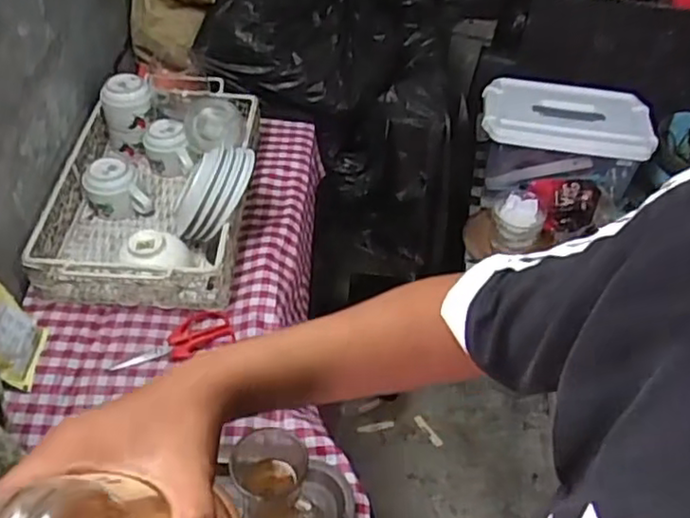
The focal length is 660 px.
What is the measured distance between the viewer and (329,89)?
121.5 cm

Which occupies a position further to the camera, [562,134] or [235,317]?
[562,134]

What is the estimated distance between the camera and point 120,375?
2.692 ft

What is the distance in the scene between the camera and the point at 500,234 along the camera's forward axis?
1383mm

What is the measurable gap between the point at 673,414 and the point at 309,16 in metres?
1.130

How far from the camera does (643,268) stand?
11.63 inches

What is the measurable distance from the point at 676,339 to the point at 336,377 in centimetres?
21.7

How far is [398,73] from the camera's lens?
54.52 inches

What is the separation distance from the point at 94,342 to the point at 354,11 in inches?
32.31

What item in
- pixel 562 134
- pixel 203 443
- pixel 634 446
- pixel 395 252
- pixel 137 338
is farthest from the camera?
pixel 562 134

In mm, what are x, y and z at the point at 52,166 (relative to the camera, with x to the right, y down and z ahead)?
(-416, -132, 956)

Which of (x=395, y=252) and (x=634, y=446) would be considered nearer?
(x=634, y=446)

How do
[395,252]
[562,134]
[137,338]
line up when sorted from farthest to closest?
[562,134]
[395,252]
[137,338]

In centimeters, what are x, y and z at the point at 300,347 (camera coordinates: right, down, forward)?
(-2.7, 5.5, 41.4)

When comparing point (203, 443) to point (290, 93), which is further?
point (290, 93)

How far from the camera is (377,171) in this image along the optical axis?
4.319 ft

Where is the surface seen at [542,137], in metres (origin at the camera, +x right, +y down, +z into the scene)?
(0.444, -0.274, 1.483)

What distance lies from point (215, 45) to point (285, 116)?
6.71 inches

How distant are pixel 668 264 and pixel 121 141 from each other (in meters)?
0.957

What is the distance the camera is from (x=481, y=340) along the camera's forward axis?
17.21 inches

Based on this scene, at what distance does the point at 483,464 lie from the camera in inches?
60.42

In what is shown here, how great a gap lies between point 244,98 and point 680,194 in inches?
36.51

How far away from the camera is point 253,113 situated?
1.070 metres
